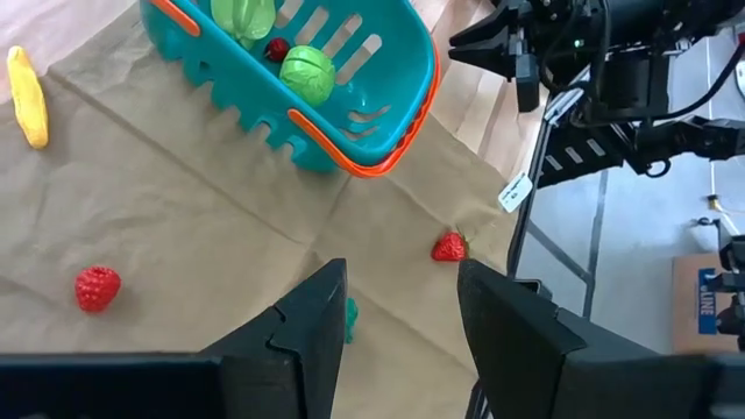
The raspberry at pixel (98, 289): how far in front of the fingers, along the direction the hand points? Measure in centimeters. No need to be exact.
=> 10 cm
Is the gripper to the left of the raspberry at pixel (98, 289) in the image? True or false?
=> false
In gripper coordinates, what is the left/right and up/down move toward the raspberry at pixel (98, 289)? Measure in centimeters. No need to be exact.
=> left 18 cm, down 7 cm
